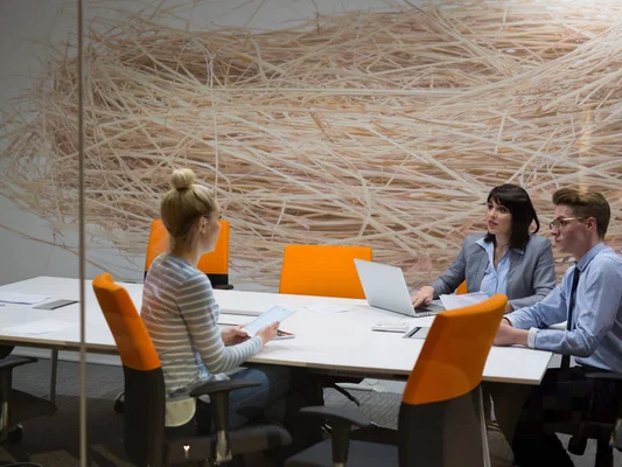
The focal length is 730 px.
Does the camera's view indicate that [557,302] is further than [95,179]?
Yes

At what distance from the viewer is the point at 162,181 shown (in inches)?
82.6

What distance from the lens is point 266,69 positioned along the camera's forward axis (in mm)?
3837

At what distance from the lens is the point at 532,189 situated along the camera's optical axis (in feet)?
13.4

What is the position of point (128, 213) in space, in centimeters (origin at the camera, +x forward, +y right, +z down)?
(200, -50, -6)

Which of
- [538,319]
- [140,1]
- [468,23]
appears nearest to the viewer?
[140,1]

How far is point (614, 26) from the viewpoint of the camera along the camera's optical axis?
12.6ft

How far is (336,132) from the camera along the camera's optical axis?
4.21 metres

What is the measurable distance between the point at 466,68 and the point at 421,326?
6.38ft

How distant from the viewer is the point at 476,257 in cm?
354

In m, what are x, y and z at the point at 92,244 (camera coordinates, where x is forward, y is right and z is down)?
(1.91, -0.57, 0.03)

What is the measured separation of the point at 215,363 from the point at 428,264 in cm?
203

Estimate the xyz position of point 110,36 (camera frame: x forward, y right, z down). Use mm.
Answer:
(1985, -546, -535)

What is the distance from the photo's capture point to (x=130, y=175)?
6.66 feet

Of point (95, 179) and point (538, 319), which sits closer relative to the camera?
point (95, 179)

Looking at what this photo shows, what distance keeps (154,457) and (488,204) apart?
225 cm

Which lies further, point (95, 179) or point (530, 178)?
point (530, 178)

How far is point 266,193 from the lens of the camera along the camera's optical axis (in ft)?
9.29

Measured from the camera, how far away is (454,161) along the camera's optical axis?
13.9 ft

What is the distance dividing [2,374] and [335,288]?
2.07 metres

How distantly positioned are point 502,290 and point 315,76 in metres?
1.69

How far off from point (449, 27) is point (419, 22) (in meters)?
0.28

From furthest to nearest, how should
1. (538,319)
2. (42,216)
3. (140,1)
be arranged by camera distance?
(538,319) → (140,1) → (42,216)
